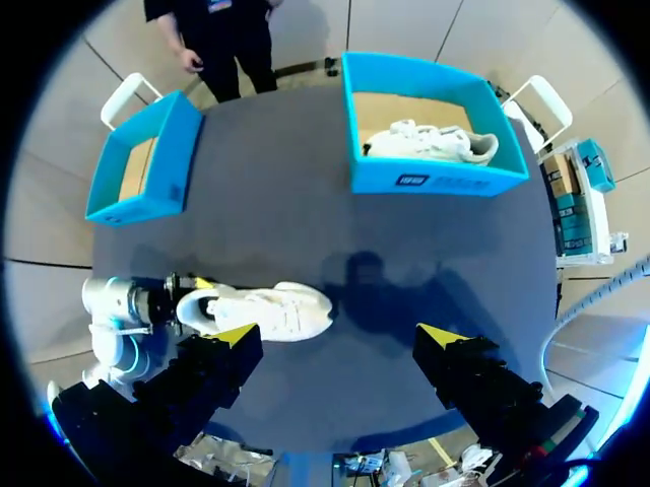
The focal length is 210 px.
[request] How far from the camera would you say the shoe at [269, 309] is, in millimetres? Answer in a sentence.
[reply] In this image, the depth of the shoe at [269, 309] is roughly 310 millimetres.
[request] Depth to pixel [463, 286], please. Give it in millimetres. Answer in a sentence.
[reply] The camera sees pixel [463, 286] at a depth of 408 millimetres.
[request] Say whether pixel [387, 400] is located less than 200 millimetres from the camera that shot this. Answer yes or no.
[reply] No
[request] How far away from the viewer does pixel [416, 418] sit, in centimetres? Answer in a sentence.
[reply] The depth of pixel [416, 418] is 37.6 centimetres.
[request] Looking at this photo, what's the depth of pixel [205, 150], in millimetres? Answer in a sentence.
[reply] The camera sees pixel [205, 150] at a depth of 431 millimetres.
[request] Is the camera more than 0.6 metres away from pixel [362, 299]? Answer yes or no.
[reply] No
